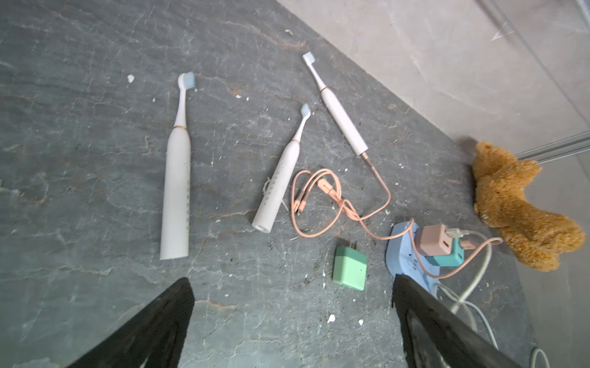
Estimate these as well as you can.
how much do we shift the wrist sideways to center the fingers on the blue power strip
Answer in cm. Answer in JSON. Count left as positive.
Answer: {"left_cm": -16.9}
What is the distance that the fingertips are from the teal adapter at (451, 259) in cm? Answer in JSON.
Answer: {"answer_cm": 34.0}
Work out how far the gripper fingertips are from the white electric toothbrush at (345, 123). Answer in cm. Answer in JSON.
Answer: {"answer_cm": 34.2}
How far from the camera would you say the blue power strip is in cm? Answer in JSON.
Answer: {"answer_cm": 32.8}
